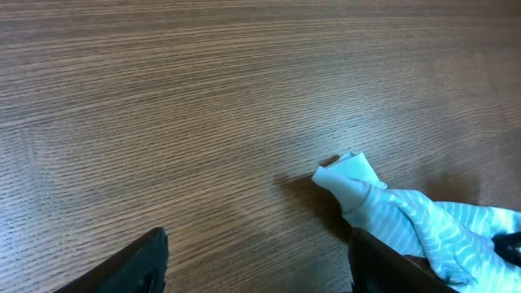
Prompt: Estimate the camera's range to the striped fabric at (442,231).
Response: 17.5 cm

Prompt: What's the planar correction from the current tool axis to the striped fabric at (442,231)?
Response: 12.2 cm to the right, then 5.5 cm down

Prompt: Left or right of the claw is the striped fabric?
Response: right

